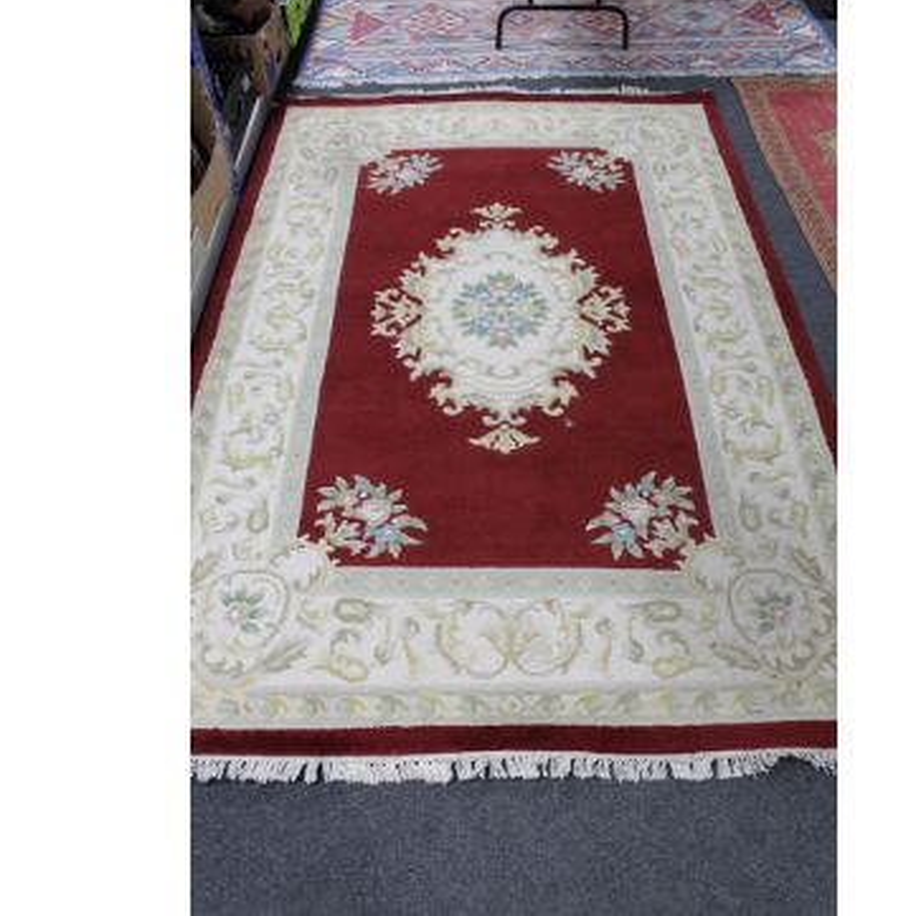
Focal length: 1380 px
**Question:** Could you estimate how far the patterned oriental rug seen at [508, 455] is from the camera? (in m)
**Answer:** 3.871 m

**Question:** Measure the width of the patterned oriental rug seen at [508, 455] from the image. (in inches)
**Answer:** 70.3 in

